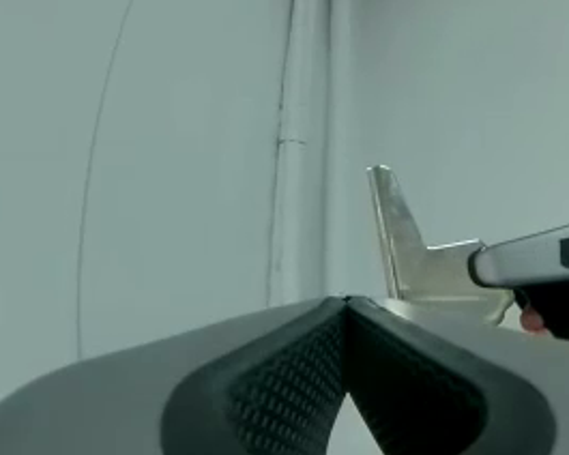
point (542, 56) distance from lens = 71.5 centimeters
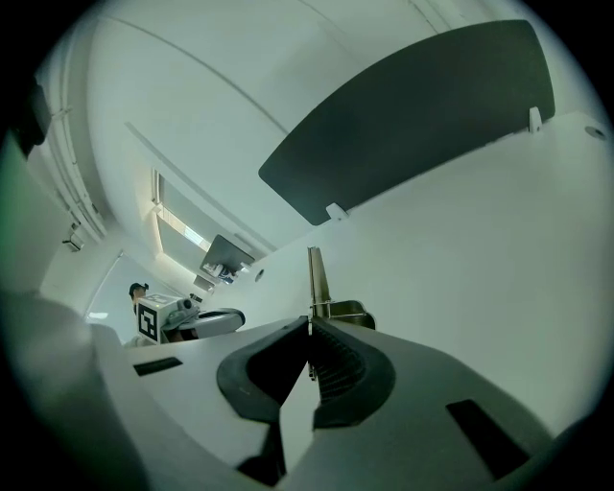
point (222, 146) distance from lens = 42.8 centimeters
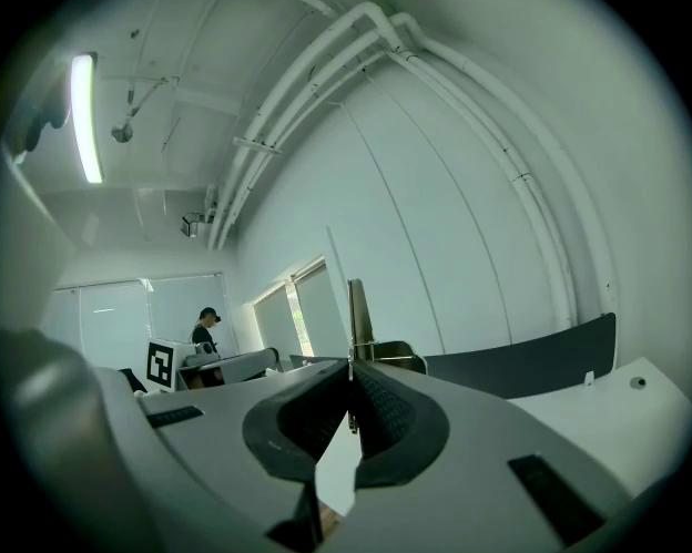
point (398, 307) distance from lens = 85.2 centimeters
